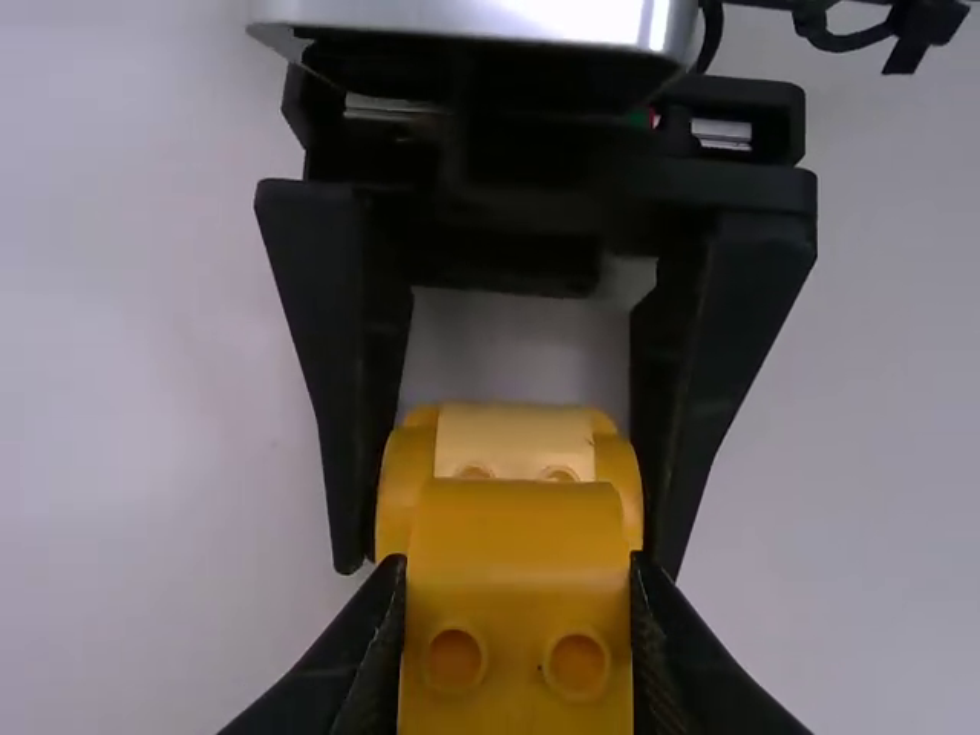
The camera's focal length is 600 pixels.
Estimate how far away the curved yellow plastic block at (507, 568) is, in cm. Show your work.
True span ≈ 3.3 cm
Edge pixels: (406, 568), (631, 568)
Apparent span = 631 − 406 = 225 px
Depth = focal length × true span ÷ apparent span = 600 × 3.3 ÷ 225 = 8.8 cm
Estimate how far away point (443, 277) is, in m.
0.165
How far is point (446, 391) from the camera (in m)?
0.166
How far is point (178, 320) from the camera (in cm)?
17.0
